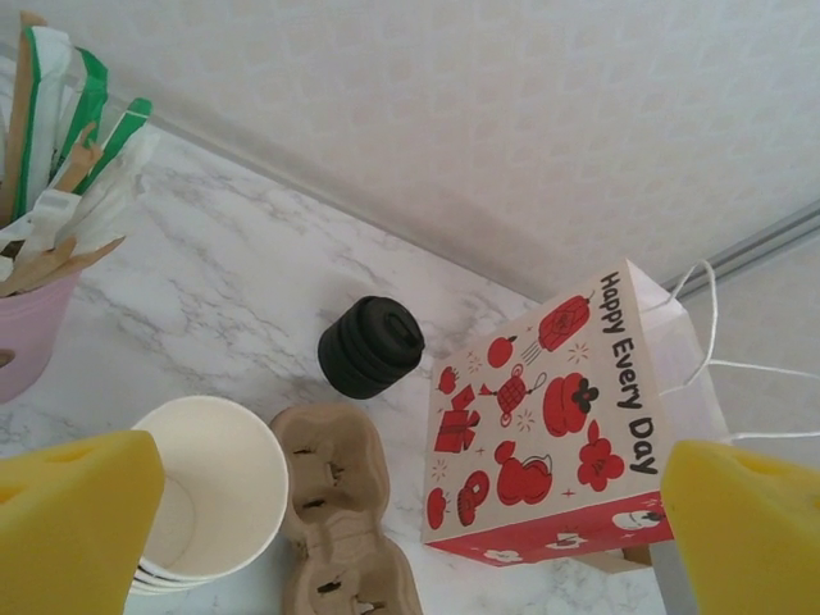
Suppose the takeout cup at pixel [223, 502] gets flicked horizontally so it leaves the picture as soon as possible. Does it go right or left?
=> left
To bring the red-printed paper bag at pixel [554, 434] to the middle of the view, should the viewport pan left or right?
=> right
